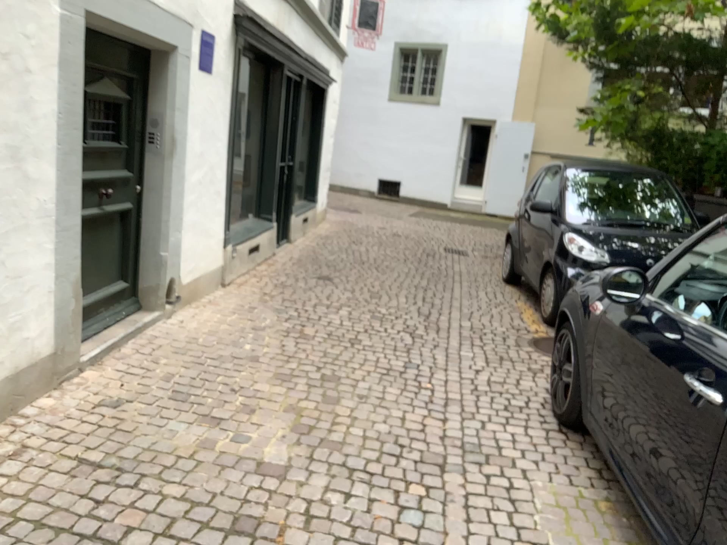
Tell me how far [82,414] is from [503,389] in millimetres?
2458

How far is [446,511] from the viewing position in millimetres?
2510

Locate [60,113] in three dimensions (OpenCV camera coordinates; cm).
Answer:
(-141, -75, 288)

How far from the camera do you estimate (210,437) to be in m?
2.83

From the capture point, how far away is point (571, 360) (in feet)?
11.0

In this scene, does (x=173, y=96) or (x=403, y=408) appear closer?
(x=403, y=408)

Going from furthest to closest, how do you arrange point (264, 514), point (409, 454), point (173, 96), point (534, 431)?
point (173, 96) → point (534, 431) → point (409, 454) → point (264, 514)

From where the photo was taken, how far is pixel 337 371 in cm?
385

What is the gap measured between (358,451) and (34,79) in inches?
87.4

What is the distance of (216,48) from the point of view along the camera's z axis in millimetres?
4762

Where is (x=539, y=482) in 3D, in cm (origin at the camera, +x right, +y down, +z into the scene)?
(83, 96, 279)

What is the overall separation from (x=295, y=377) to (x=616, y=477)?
5.94 feet

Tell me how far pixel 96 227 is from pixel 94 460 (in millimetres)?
1669

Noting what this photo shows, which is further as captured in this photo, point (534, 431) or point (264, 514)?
point (534, 431)

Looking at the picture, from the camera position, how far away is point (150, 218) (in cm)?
425

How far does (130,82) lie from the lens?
3889 millimetres

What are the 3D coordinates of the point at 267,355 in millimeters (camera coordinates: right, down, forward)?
(-591, 535, 3969)

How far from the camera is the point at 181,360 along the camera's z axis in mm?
3656

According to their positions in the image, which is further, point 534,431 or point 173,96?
point 173,96

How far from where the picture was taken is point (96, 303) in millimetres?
3773

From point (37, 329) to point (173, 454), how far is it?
0.94m

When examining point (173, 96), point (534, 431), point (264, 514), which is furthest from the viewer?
point (173, 96)

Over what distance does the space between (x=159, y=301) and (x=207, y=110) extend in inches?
61.6
